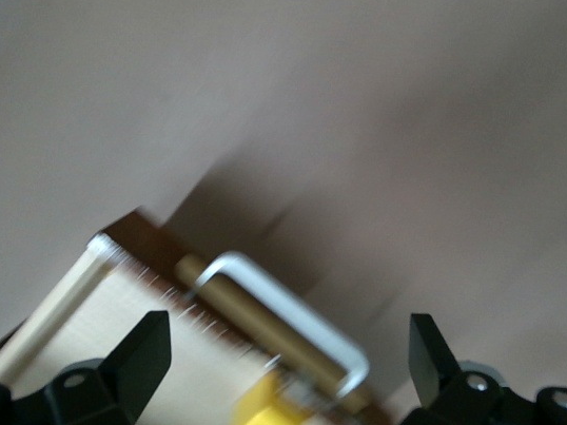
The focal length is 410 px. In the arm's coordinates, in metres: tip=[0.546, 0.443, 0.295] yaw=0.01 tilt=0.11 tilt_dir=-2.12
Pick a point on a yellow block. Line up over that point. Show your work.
Yellow block: pixel (260, 408)
Where the gripper would land: (323, 174)
Gap right in the picture ~ -0.050 m
Gap up in the picture ~ -0.172 m
Picture right, in the arm's axes = (cos(yaw), sin(yaw)) = (cos(0.01), sin(0.01)) = (1.000, 0.010)
Picture up, in the arm's axes = (-sin(yaw), cos(yaw)) = (-0.010, 1.000)
Move = gap right * picture right + gap up * picture up = -0.050 * (1.000, 0.010) + (-0.172) * (-0.010, 1.000) = (-0.048, -0.172) m
New position = tip + move = (0.546, 0.443) + (-0.048, -0.172) = (0.498, 0.271) m
Distance to move = sqrt((-0.048)**2 + (-0.172)**2) = 0.179 m
Lined up already (within 0.02 m)? 0.179 >= 0.02, so no
